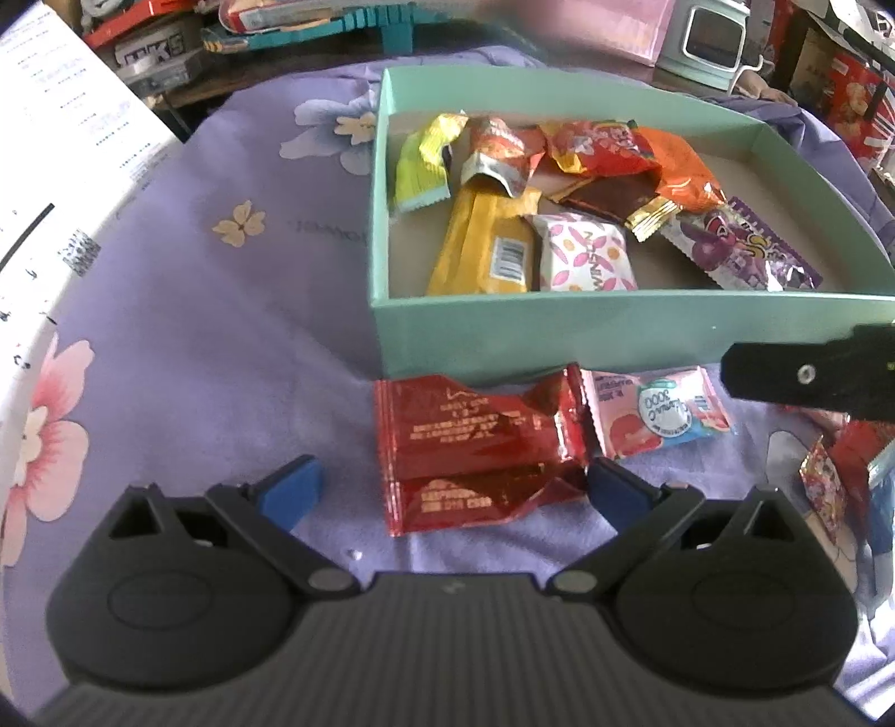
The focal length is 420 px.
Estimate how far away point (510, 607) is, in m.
0.05
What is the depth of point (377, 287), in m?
0.13
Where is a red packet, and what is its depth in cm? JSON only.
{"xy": [464, 458], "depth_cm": 13.3}
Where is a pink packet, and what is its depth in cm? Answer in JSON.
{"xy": [638, 412], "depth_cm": 16.1}
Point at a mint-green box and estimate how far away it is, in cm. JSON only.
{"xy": [476, 339], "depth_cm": 14.6}
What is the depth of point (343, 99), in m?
0.33
